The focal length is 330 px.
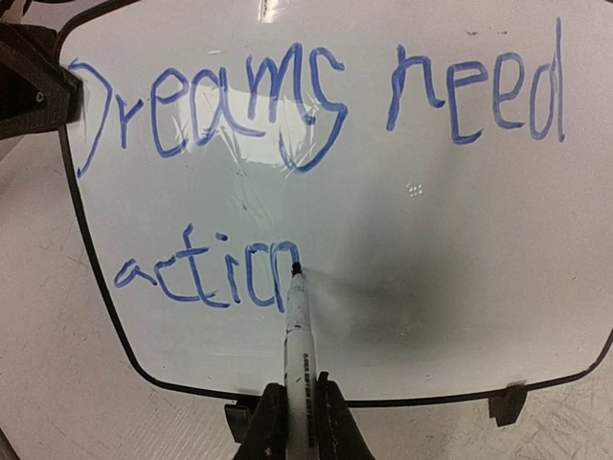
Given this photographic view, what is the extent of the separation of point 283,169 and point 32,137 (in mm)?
566

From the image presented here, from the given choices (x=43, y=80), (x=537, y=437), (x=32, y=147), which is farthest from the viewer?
(x=32, y=147)

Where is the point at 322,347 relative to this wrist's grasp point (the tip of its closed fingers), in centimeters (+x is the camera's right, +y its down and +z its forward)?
(0.9, 0.3, 5.4)

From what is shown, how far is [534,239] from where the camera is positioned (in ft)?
0.38

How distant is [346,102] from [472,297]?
0.10 meters

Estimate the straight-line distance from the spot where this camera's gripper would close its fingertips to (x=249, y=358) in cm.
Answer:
7.0

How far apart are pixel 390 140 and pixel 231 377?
0.14m

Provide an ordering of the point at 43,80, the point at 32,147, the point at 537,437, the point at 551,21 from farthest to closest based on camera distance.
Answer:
the point at 32,147 → the point at 537,437 → the point at 43,80 → the point at 551,21

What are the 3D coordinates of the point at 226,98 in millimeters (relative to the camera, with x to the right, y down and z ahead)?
(-26, -48, 111)

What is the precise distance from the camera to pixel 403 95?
0.10 metres

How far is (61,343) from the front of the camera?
0.22 metres

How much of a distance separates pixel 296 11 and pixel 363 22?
0.91 inches

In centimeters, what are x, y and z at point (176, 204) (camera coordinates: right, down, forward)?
(-5.0, -1.1, 12.9)

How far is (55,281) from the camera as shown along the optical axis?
257 mm

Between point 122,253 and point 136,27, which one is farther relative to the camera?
point 122,253

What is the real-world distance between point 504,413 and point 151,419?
0.737ft

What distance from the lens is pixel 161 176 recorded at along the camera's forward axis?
12.5 centimetres

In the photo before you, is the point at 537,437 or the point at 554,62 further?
the point at 537,437

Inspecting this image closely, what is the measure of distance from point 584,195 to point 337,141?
0.11 metres

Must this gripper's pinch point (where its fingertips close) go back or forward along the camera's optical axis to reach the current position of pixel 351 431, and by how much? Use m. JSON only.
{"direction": "back", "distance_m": 0.030}

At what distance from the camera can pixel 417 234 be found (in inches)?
4.76

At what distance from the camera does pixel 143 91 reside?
113 mm

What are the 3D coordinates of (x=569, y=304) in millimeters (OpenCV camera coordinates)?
(134, 36, 123)

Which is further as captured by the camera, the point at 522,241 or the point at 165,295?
the point at 165,295

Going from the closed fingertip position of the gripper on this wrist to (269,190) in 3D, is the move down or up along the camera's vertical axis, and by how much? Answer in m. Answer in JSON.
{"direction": "up", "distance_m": 0.066}

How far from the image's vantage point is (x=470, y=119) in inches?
4.01

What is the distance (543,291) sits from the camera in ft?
0.40
